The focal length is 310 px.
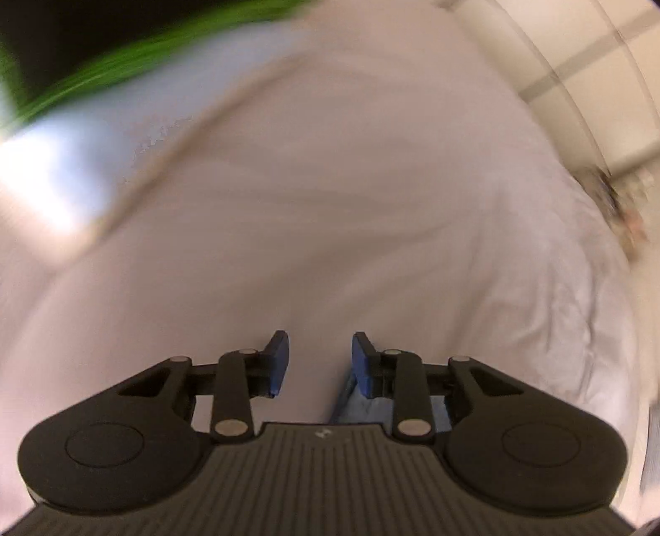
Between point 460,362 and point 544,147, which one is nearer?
point 460,362

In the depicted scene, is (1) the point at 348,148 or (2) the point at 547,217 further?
(2) the point at 547,217

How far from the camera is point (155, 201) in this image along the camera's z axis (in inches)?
5.45

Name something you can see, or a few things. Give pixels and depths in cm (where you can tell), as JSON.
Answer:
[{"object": "jeans", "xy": [360, 408]}, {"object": "white sheet", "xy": [331, 204], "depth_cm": 22.2}]

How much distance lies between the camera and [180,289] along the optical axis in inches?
5.25

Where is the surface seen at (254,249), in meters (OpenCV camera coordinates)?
(-0.041, -0.010, 0.168)

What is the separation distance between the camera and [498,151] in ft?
1.504

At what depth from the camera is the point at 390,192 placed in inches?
10.64

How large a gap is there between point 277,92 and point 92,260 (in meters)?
0.194

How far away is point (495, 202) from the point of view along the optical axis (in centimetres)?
42.0

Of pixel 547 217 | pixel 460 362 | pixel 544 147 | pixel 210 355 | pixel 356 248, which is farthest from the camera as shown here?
pixel 544 147

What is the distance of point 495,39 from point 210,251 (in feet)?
7.231

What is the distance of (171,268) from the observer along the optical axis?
0.133 m

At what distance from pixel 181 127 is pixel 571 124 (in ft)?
7.950

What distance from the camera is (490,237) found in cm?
38.5

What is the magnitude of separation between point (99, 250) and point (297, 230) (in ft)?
0.384

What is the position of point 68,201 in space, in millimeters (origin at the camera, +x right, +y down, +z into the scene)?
(-125, -31, 108)

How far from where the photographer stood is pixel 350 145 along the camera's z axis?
257 mm
